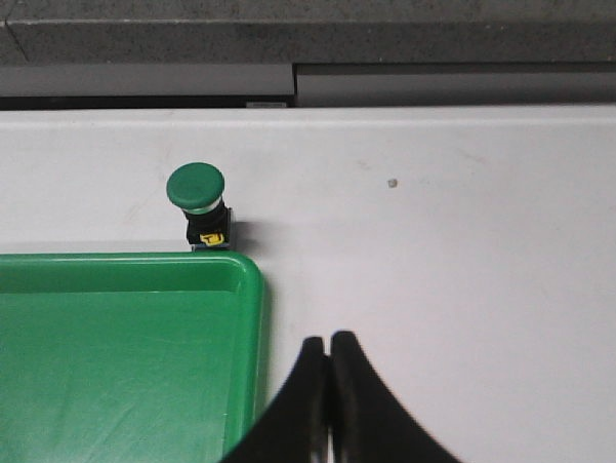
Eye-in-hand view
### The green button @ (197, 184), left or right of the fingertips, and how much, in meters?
Best guess: 0.089 meters left.

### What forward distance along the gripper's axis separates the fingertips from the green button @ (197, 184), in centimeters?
22.8 centimeters from the fingertips.

